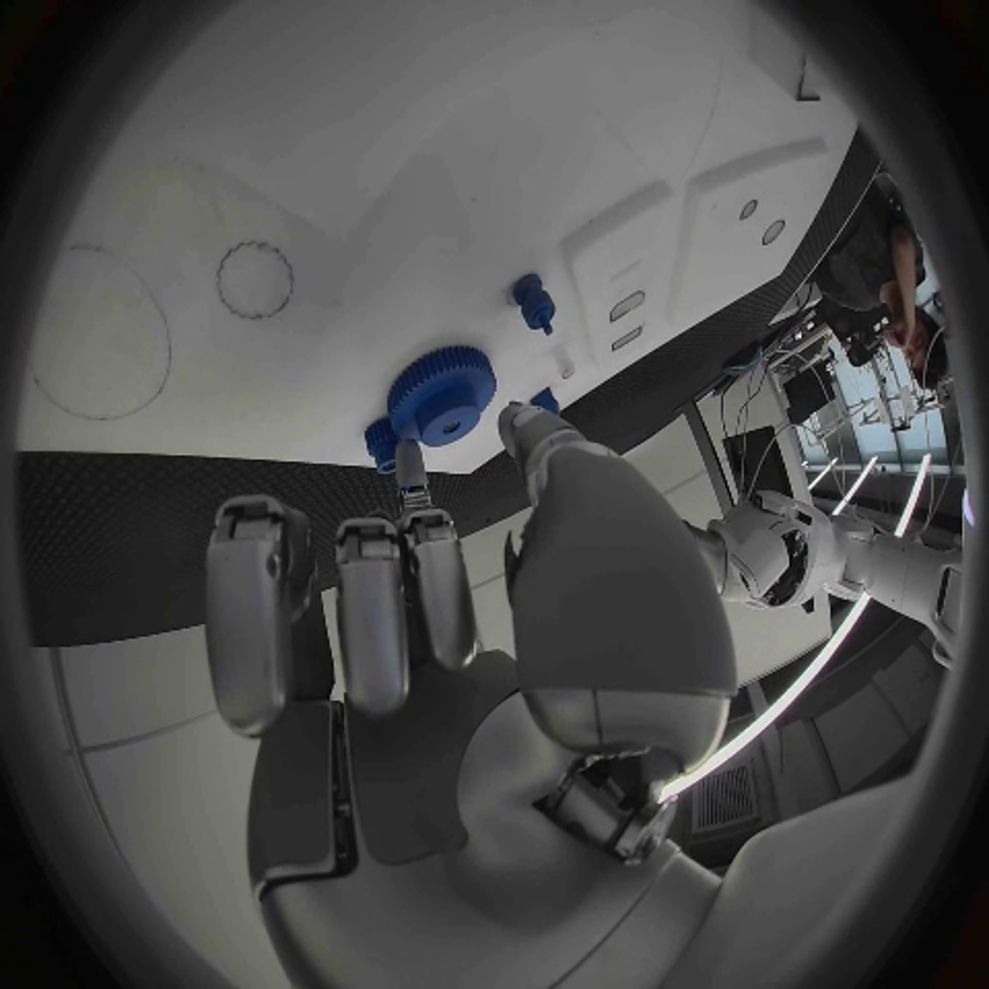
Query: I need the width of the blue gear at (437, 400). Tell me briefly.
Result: About 0.058 m across.
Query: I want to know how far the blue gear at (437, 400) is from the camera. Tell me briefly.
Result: The camera is 0.136 m from the blue gear at (437, 400).
